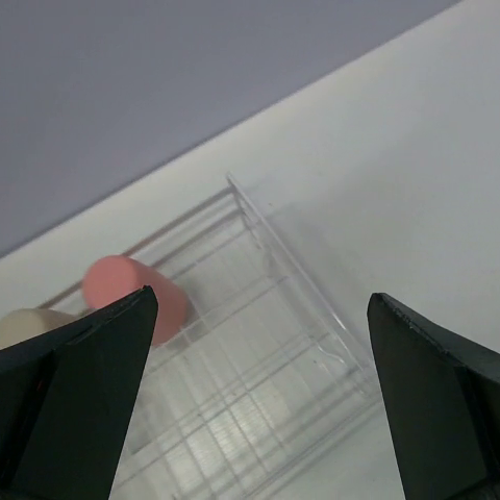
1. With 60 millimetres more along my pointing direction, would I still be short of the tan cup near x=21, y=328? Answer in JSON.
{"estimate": true}
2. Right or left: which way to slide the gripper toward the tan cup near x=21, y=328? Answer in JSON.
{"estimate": "left"}
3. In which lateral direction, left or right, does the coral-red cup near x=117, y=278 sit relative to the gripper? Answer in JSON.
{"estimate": "left"}
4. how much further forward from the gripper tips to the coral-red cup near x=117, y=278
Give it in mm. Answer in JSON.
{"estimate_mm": 130}
